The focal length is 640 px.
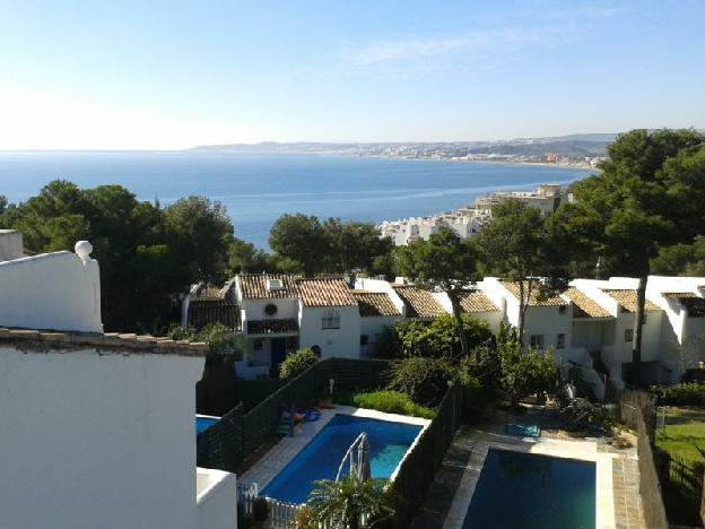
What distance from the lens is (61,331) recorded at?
5771mm

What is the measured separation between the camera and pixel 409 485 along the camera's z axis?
13977mm

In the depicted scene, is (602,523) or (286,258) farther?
(286,258)

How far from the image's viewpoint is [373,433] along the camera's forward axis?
67.2ft

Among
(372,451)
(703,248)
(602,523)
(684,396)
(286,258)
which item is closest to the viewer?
(602,523)

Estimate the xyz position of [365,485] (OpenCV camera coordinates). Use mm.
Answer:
(244, 4154, 12125)

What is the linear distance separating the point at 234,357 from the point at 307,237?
2579cm

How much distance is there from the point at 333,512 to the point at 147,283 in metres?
16.3

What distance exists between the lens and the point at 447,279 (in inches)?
946

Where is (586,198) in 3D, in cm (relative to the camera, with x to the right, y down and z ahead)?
(966, -272, 2657)

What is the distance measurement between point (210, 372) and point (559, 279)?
550 inches

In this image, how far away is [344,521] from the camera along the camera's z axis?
11.9m

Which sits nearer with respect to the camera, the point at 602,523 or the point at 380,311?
the point at 602,523

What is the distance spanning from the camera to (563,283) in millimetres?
25789

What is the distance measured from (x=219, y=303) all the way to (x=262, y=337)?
241 cm

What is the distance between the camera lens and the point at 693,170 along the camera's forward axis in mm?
23558

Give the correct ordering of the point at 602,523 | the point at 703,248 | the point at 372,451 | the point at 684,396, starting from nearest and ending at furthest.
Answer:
the point at 602,523
the point at 372,451
the point at 684,396
the point at 703,248

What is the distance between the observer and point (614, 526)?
14208 millimetres

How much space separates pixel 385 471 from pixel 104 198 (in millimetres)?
16855

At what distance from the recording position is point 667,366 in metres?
28.0

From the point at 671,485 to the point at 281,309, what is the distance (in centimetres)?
1537

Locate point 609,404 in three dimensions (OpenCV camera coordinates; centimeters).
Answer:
(891, 484, 2235)

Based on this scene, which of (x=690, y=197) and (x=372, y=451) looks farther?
(x=690, y=197)
